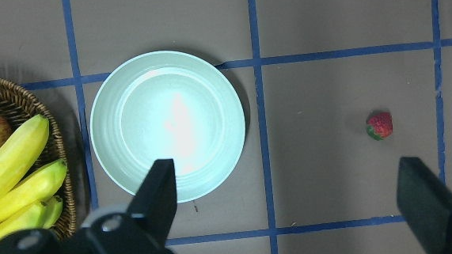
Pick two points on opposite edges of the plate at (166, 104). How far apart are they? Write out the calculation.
Actual size ≈ 19.5 cm
Edges: (92, 111), (244, 139)
Size in the image = √((244 - 92)² + (139 - 111)²) = 155 px
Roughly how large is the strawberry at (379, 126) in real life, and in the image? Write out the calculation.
Actual size ≈ 3.6 cm
Edges: (379, 112), (379, 139)
Size in the image = 139 - 112 = 27 px
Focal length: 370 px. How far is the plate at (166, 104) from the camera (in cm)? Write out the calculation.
Distance = focal length · actual size / size in the image = 370 · 19.5 / 155 = 46.5 cm
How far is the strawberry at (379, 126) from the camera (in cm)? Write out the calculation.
Distance = focal length · actual size / size in the image = 370 · 3.6 / 27 = 49.3 cm
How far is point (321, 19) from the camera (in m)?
0.48
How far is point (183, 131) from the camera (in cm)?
49.1
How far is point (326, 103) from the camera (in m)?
0.49
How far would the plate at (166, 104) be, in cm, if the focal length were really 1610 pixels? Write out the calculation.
Distance = focal length · actual size / size in the image = 1610 · 19.5 / 155 = 202.5 cm
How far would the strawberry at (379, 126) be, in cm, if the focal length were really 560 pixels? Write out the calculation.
Distance = focal length · actual size / size in the image = 560 · 3.6 / 27 = 74.7 cm
